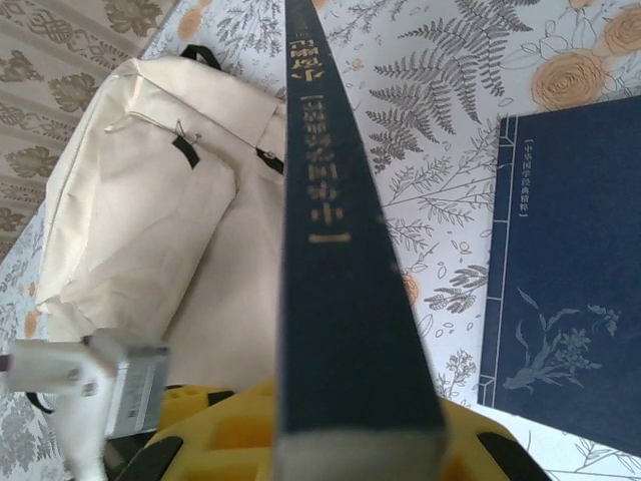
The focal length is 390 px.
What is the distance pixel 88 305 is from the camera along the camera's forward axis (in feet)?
1.413

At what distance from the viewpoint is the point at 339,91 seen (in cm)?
9.5

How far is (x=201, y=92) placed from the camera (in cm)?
38.5

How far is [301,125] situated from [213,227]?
0.899 ft

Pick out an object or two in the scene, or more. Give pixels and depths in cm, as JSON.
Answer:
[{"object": "bag", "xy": [170, 230], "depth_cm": 35.2}]

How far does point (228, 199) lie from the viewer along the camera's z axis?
338mm

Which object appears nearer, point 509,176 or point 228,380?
point 509,176

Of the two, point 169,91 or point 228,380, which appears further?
point 169,91

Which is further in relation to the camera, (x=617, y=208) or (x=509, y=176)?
(x=509, y=176)

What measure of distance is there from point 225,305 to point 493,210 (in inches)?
9.01

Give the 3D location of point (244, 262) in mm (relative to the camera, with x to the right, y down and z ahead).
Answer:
(-67, 19, 336)

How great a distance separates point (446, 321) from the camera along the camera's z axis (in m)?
0.270

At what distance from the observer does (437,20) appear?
0.970 feet

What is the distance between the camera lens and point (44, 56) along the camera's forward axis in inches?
19.00

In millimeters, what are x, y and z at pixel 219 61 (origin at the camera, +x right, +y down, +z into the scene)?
(-113, -194, 423)

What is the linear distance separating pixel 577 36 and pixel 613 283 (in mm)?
157

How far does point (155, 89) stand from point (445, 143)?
30.0cm

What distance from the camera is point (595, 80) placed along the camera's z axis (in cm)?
23.7
